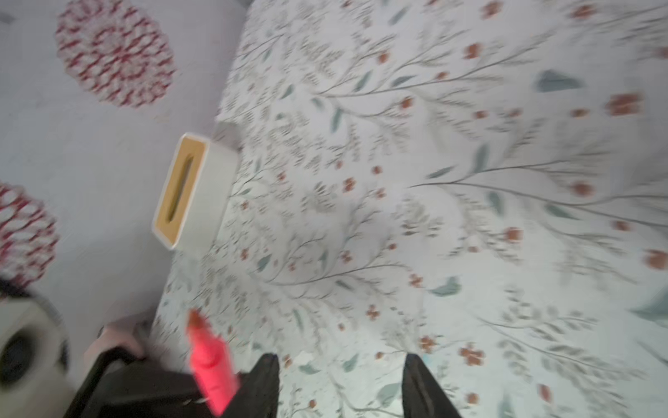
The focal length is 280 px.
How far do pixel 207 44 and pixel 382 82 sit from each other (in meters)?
0.489

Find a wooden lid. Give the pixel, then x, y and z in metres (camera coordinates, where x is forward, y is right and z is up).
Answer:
(190, 192), at (0.461, -0.233, 0.026)

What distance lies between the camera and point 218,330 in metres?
0.435

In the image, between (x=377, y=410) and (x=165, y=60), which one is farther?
(x=165, y=60)

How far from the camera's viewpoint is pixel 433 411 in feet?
0.221

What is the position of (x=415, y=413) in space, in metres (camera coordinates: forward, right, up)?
(0.078, 0.023, -0.053)

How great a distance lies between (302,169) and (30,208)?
1.568 feet

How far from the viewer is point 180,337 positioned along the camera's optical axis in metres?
0.502

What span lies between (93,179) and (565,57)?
709mm

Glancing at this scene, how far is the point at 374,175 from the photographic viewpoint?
31.1 cm

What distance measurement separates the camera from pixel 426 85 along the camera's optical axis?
292 mm

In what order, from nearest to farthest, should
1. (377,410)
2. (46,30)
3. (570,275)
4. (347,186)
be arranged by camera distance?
1. (570,275)
2. (377,410)
3. (347,186)
4. (46,30)

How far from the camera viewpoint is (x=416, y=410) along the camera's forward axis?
0.075 m

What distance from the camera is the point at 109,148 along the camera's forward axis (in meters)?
0.539

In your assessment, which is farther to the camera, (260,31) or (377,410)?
(260,31)

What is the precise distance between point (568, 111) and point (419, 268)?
16.5cm

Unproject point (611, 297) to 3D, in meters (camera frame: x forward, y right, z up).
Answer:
(0.176, 0.179, -0.053)

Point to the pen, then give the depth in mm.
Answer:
(211,369), 121 mm

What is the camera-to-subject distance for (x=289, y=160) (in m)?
0.410
